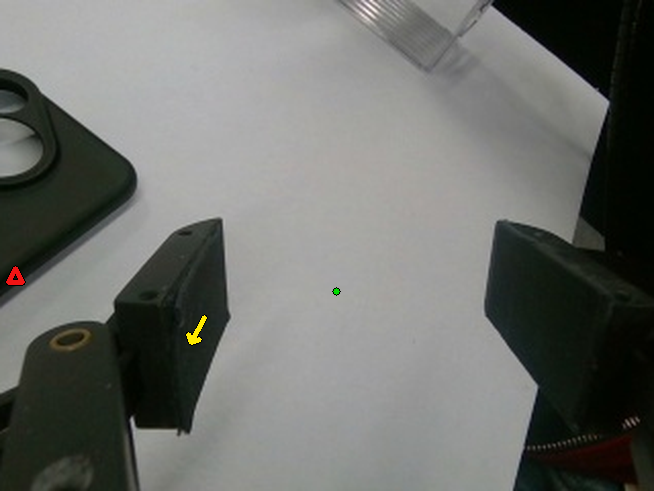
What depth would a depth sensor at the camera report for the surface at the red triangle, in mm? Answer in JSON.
{"estimate_mm": 142}
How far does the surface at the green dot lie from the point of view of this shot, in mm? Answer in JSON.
{"estimate_mm": 205}
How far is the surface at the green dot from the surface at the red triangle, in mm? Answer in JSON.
{"estimate_mm": 125}
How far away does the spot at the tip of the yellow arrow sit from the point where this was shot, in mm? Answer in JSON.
{"estimate_mm": 80}
